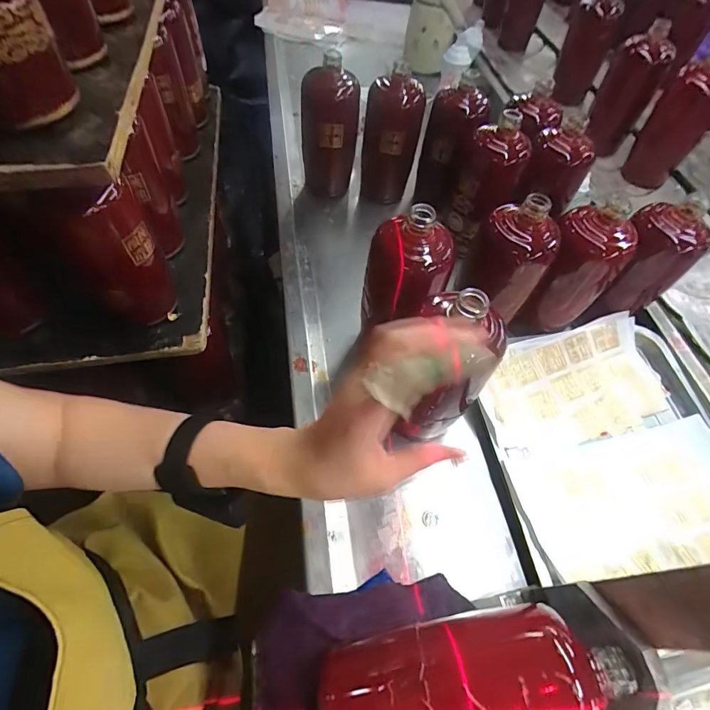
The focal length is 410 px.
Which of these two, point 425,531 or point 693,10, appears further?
point 693,10

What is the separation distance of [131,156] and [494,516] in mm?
565

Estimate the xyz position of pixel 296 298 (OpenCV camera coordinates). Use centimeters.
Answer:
(-7.8, -7.5, 54.1)

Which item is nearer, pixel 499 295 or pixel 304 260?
pixel 499 295

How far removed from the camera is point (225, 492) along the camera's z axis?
343 millimetres

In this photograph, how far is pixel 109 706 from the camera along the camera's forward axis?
0.670 feet

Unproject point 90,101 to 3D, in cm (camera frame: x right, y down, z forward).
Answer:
(-21.9, -21.0, 33.7)

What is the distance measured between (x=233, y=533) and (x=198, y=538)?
0.039 meters

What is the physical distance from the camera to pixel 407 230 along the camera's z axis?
0.369 meters

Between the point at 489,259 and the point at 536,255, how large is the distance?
47 millimetres

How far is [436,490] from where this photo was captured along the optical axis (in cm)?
41.7

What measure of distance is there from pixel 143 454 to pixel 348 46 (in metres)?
1.129

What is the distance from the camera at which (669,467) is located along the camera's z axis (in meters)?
0.445

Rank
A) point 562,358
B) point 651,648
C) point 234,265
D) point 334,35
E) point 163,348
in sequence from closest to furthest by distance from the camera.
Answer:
point 651,648
point 163,348
point 562,358
point 234,265
point 334,35

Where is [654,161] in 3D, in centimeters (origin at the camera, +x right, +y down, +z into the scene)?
(49.0, -31.7, 66.6)

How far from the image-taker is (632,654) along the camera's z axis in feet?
0.863

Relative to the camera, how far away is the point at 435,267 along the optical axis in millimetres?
380

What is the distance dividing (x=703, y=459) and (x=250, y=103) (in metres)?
1.504

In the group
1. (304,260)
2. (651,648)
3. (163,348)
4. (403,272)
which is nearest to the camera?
(651,648)

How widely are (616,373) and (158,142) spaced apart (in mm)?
643

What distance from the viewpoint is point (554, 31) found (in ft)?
3.692

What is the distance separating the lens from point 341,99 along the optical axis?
0.566m

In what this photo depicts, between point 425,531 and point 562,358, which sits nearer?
point 425,531
